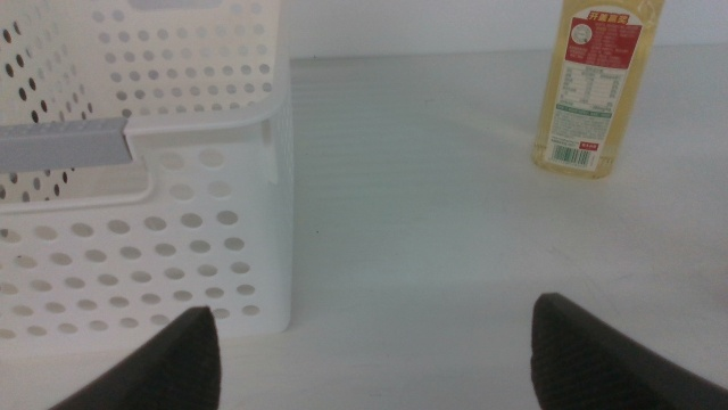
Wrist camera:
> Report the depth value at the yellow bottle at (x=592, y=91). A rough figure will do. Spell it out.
Three hundred fifty-two millimetres.
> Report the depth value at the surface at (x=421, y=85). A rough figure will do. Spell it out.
Five hundred fifty-eight millimetres.
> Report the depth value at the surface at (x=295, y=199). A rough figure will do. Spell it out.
Three hundred ninety-eight millimetres.
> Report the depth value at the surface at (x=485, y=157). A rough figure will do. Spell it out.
Four hundred thirty-eight millimetres.
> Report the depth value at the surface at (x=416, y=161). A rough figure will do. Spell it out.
Four hundred thirty-nine millimetres.
